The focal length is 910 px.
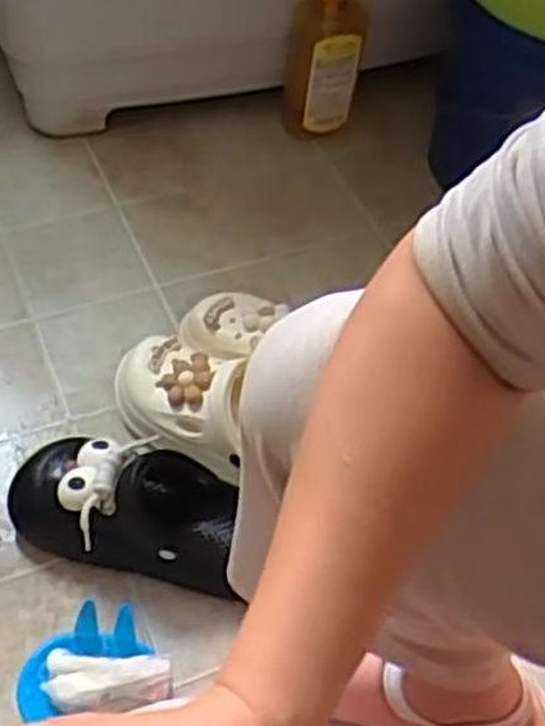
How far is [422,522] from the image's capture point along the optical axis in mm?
366

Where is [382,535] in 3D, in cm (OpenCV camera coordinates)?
(4.3, 6.7, 35.6)

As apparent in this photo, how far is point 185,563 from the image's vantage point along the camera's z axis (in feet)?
2.62

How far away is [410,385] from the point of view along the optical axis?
367 mm

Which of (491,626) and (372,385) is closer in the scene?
(372,385)

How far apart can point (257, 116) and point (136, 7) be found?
285mm

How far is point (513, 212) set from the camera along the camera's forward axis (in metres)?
0.34

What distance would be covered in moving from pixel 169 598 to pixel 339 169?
0.61m

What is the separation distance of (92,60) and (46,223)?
20.3 cm

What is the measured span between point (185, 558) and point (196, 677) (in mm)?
100

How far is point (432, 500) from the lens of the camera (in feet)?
1.21

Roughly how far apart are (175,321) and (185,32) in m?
0.35

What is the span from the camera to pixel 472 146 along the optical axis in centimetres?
109.2

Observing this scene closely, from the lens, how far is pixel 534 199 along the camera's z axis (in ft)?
1.09

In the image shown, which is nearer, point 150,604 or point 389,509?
point 389,509

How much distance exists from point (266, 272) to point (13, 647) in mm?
512

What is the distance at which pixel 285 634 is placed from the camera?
33.3cm

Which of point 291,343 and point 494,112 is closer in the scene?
point 291,343

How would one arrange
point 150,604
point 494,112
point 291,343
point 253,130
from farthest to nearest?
point 253,130 > point 494,112 > point 150,604 > point 291,343

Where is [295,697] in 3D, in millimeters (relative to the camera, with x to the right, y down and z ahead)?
(8, 118, 324)

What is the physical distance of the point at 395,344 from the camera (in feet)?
1.23

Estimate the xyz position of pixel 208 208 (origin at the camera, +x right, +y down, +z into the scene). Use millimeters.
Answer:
(-80, -193, 1129)

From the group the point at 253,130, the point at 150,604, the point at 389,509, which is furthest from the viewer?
the point at 253,130
